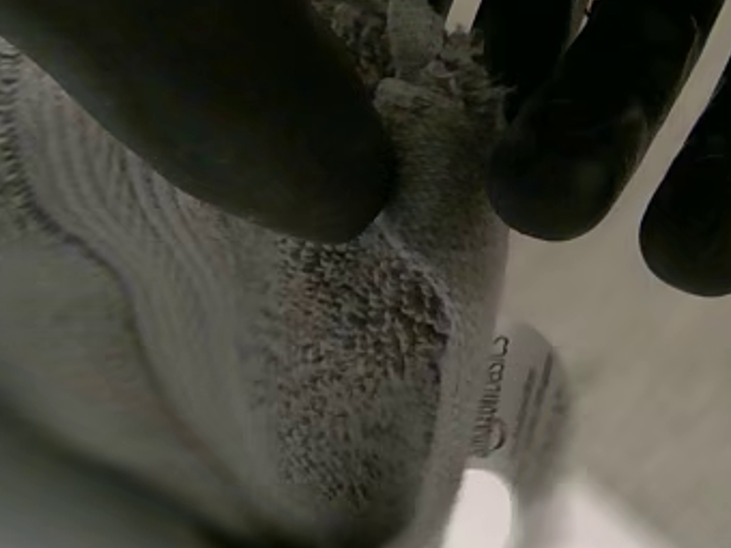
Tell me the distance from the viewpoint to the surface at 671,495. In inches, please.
25.9 inches
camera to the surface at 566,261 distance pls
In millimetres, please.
701 millimetres
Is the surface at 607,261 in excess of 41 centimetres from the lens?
Yes
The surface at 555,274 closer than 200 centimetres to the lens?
Yes
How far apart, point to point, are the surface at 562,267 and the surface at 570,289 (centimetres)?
2.0 centimetres
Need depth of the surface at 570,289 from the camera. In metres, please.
0.699 metres
